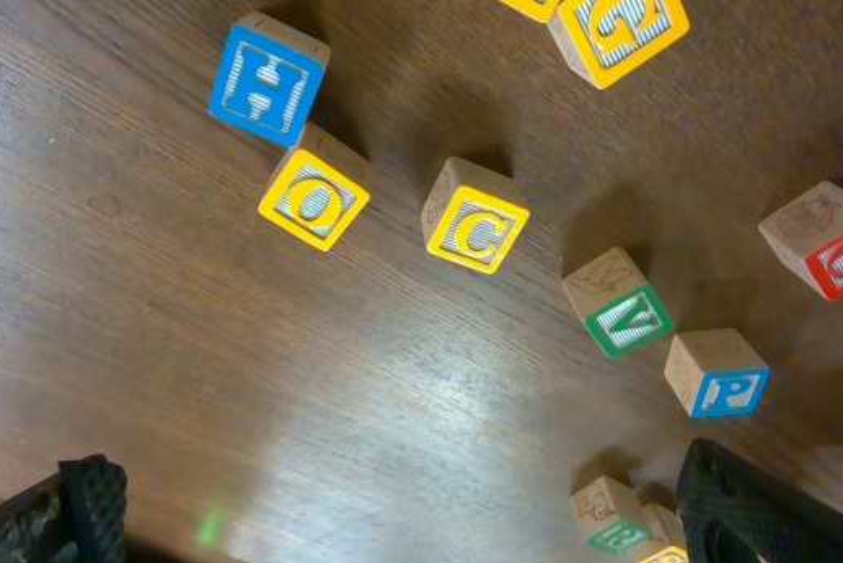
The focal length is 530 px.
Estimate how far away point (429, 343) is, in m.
0.268
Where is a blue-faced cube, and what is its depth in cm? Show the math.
Position in the image: (716, 372)
Edges: (713, 331), (719, 417)
Apparent size = √((719 − 713)² + (417 − 331)²) = 86 px
Actual size ≈ 4.2 cm
Distance from the camera = focal length × actual size / apparent size = 530 × 4.2 / 86 = 25.9 cm
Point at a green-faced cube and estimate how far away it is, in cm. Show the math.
Position in the image: (607, 511)
Edges: (592, 484), (626, 551)
Apparent size = √((626 − 592)² + (551 − 484)²) = 75 px
Actual size ≈ 4.5 cm
Distance from the camera = focal length × actual size / apparent size = 530 × 4.5 / 75 = 31.8 cm
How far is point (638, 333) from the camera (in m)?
0.227
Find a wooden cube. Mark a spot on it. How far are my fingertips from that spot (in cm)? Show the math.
Where the fingertips would meet: pixel (381, 482), depth ≈ 9.5 cm
Wooden cube: pixel (618, 307), depth ≈ 21.8 cm
Ahead = object depth − fingertip depth = 21.8 − 9.5 = 12.3 cm
Right of the fingertips ≈ 9.7 cm
Down from the fingertips ≈ -2.8 cm
Distance = √(ahead² + right² + down²) = √(12.3² + 9.7² + (-2.8)²) = 15.9 cm
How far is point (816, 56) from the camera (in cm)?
19.2
